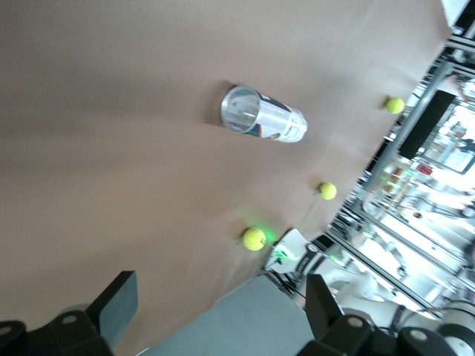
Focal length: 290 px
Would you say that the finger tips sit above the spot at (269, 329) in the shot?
Yes.
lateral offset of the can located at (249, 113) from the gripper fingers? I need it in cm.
Right by 2.6 cm.
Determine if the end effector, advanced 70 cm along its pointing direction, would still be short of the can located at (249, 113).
No.
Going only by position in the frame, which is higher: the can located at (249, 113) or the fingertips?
The can located at (249, 113).
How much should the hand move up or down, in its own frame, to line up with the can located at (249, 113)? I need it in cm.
Up by 14.5 cm.
